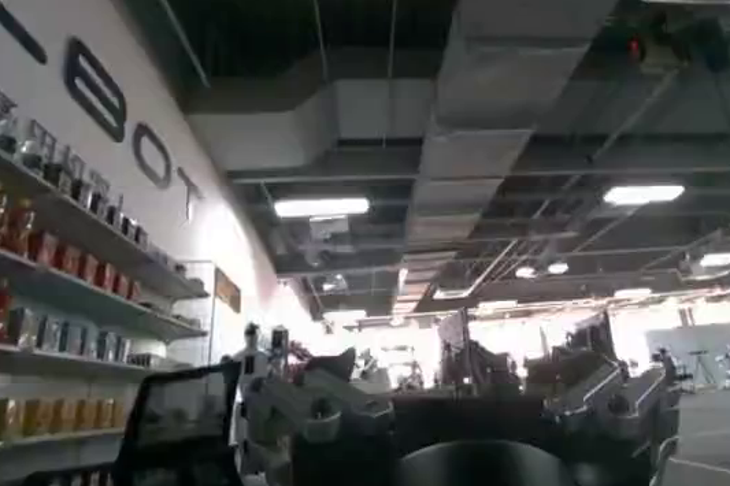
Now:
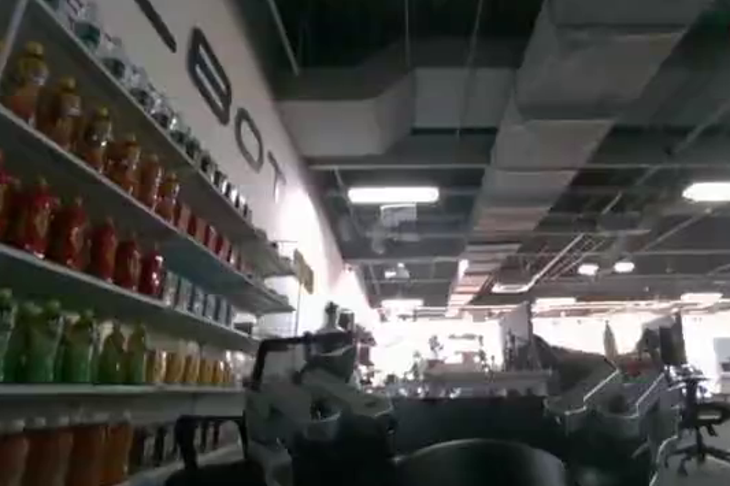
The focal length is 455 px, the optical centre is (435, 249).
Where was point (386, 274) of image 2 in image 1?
[325, 286]
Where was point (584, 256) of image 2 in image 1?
[520, 260]
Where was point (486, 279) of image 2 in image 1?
[427, 287]
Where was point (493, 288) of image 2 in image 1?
[435, 294]
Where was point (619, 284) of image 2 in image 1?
[557, 284]
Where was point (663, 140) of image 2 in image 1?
[583, 148]
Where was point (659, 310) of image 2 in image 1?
[597, 307]
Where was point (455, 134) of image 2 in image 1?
[381, 145]
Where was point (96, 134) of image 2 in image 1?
out of view
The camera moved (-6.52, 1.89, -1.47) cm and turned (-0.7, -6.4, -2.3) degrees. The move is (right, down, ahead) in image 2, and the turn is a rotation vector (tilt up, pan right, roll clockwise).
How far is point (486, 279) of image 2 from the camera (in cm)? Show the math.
Match in image 1: (427, 287)
Lens distortion: small
With the camera's turn undone = (427, 287) rotated by (0.7, 6.4, 2.3) degrees = (477, 282)
Parallax in x = 477 - 486 = -9 px, too small to triangulate
Estimated depth ~ 228.9 cm
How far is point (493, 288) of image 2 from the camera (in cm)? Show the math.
Match in image 1: (435, 294)
Lens distortion: small
With the camera's turn undone = (435, 294) rotated by (0.7, 6.4, 2.3) degrees = (484, 290)
Parallax in x = 484 - 493 = -9 px, too small to triangulate
Estimated depth ~ 229.4 cm
